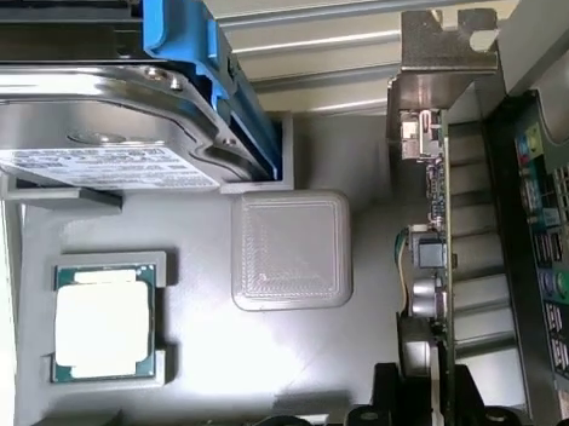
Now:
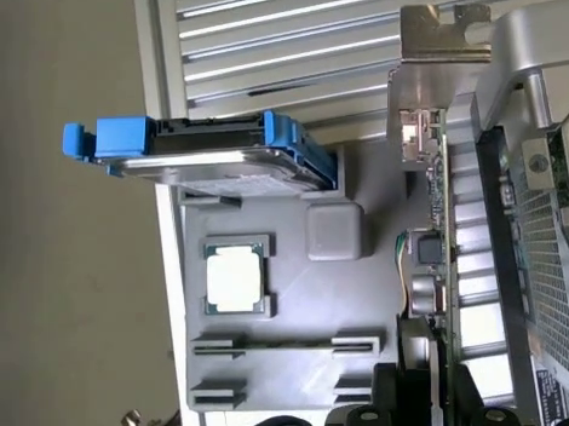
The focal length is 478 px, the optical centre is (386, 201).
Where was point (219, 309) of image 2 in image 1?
[76, 374]
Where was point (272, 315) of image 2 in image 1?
[169, 379]
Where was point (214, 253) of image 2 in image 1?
[72, 281]
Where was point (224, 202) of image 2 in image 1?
[90, 198]
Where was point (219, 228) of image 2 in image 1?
[82, 241]
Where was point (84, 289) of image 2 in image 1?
out of view
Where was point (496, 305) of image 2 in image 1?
[511, 351]
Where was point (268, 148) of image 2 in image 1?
[152, 64]
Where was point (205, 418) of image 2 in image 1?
out of view
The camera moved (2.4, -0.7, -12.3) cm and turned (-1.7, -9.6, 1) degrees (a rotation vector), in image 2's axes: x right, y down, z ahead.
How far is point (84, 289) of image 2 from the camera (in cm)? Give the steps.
Same point in image 1: out of view, so can't triangulate
Estimated depth ≈ 128.2 cm
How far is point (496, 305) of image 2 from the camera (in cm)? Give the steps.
Same point in image 1: (511, 351)
Lens distortion: small
Without the rotation = (511, 351) rotated by (1.7, 9.6, -1) degrees = (602, 341)
Disparity in x = 602 - 496 = 106 px
Pixels from centre = 602 - 386 = 216 px
Depth = (focal length · move right - pixels from centre · move ahead) / disparity = (478 · 2.4 - 216 · (-12.3)) / 106 = (1147.2 - (-2656.8)) / 106 = 3804 / 106 = 35.9 cm
